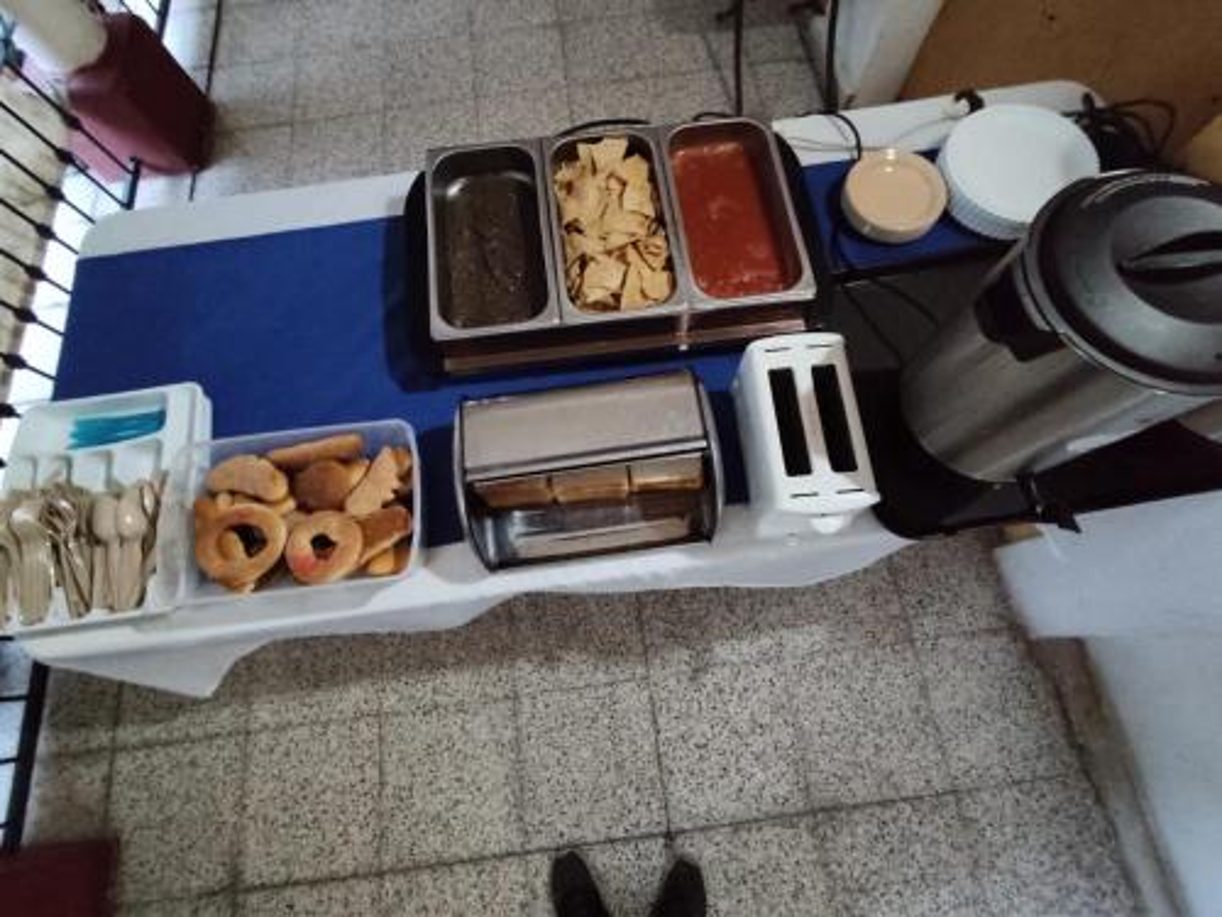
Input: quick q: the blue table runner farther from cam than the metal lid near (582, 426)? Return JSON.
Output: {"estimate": true}
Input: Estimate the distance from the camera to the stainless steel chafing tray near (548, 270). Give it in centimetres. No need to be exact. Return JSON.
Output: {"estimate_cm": 126}
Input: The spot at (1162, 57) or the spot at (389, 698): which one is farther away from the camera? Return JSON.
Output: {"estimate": "spot at (389, 698)"}
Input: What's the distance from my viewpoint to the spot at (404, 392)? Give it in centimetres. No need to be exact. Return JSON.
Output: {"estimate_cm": 129}
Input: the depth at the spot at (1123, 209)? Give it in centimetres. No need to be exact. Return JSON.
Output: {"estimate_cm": 85}
